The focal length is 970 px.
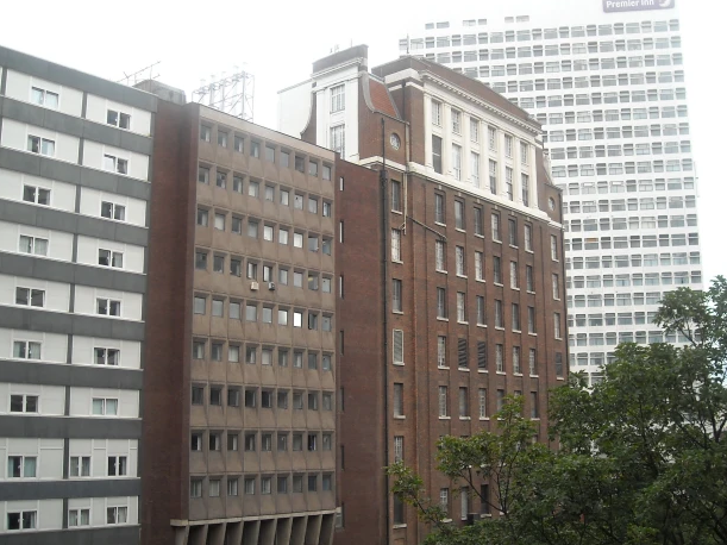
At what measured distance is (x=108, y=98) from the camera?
163 ft

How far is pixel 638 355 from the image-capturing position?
88.6ft

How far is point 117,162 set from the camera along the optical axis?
49711 millimetres

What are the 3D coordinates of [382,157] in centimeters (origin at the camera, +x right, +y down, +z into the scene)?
(129, -778, 6595)

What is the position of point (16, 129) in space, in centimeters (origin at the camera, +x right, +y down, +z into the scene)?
(-1633, -674, 4609)

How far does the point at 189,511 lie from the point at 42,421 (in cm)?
873

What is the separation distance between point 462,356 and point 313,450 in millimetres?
17133

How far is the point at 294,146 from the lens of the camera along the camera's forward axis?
5852cm

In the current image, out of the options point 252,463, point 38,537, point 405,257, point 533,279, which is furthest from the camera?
point 533,279

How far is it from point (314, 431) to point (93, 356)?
48.7 feet

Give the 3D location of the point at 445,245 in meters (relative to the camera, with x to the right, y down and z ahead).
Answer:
(5.89, -1.92, 69.77)

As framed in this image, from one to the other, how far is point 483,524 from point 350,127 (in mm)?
41248

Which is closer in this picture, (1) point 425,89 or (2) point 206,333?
(2) point 206,333

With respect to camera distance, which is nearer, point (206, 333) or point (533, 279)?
point (206, 333)

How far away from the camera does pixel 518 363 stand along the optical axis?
248ft

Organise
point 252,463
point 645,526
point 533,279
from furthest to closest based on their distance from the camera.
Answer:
point 533,279, point 252,463, point 645,526

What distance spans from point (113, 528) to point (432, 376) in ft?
87.7

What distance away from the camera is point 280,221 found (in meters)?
56.7

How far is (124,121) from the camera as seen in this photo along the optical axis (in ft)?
166

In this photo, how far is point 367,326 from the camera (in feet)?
205

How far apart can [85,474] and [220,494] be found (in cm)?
750

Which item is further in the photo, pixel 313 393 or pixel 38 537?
pixel 313 393

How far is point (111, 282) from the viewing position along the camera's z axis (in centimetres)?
4836
